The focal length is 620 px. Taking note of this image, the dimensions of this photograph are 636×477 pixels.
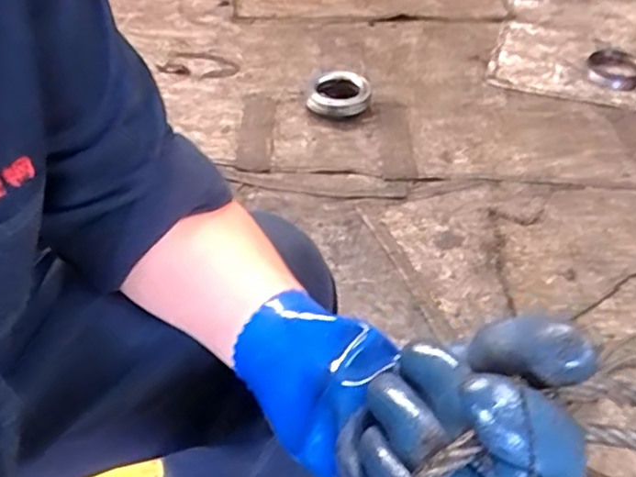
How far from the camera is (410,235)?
3.792 feet

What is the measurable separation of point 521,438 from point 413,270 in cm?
84.9

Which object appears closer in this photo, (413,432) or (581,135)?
(413,432)

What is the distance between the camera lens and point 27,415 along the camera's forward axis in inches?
15.56

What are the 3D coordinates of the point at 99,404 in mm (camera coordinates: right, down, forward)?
(-142, 109, 403)

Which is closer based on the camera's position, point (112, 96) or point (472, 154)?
point (112, 96)

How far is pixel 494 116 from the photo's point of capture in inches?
57.72

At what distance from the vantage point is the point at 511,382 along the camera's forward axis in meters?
0.244

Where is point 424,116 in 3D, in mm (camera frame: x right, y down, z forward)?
(251, -287, 1452)

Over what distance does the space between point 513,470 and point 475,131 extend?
4.084 feet

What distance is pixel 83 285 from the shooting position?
40.5cm

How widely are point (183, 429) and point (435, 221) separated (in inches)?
32.68

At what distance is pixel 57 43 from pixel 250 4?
1.743m

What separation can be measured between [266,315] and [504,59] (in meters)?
1.509

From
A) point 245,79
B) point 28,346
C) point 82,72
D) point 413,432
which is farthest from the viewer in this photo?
point 245,79

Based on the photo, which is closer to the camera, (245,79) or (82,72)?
(82,72)

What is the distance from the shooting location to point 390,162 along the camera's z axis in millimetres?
1326

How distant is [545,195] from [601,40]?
80.9 centimetres

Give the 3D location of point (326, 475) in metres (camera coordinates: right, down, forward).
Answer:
(0.004, 0.119, 0.310)

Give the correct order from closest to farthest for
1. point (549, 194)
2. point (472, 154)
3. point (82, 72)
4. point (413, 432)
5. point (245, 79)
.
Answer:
point (413, 432), point (82, 72), point (549, 194), point (472, 154), point (245, 79)

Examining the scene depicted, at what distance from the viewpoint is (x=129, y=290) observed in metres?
0.398

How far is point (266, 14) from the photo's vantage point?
1.877 meters

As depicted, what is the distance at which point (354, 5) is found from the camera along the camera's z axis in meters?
1.942
